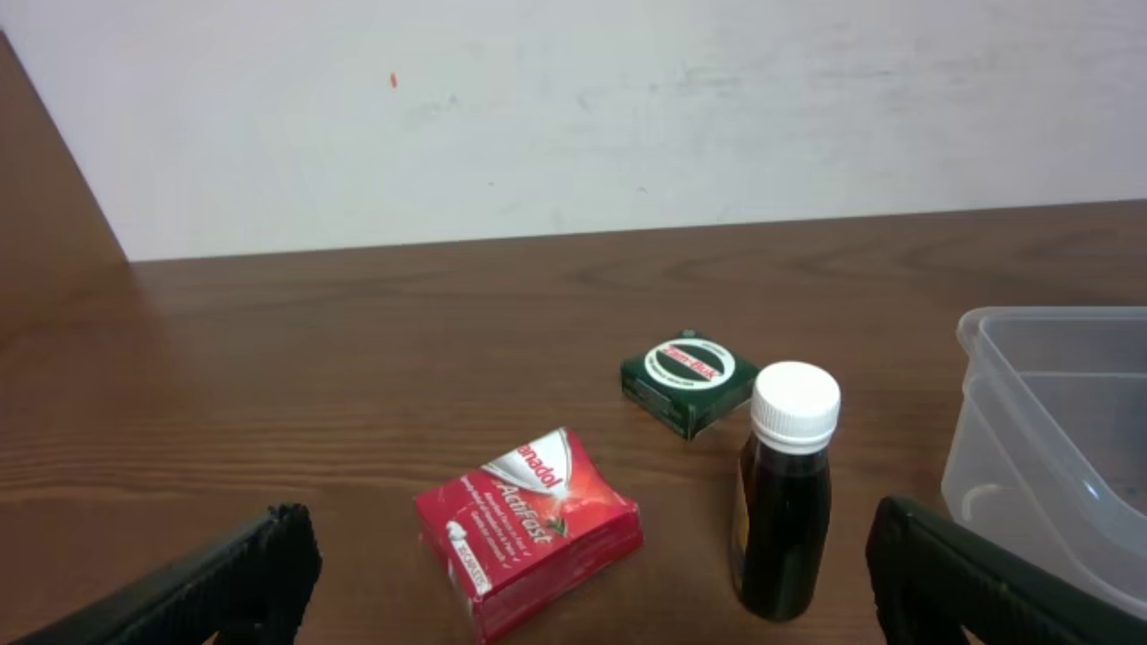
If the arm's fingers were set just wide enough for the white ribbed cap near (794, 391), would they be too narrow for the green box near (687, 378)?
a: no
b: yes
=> b
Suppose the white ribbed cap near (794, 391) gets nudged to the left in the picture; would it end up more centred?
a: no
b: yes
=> b
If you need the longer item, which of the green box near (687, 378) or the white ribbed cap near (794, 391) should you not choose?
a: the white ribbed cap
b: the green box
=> a
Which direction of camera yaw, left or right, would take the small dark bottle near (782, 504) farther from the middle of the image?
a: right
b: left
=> b
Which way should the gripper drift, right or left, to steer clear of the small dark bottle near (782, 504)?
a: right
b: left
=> b
